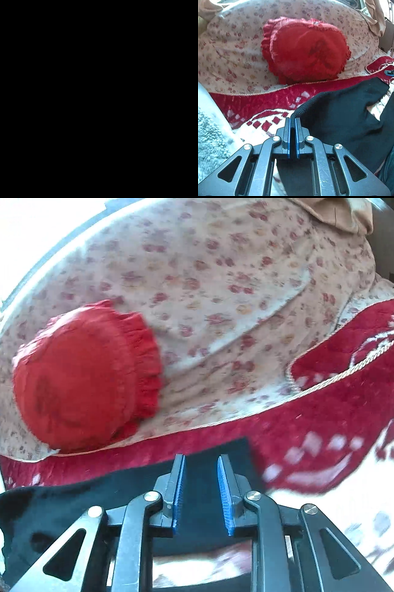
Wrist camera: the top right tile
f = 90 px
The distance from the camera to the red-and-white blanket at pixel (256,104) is 29.9 centimeters.
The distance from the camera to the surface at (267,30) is 29.1 centimeters.
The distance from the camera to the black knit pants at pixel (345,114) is 21.3 centimeters.
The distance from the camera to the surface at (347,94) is 27.7 centimeters.
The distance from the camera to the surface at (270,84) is 42.8 centimeters.
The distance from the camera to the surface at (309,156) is 6.4 centimeters.
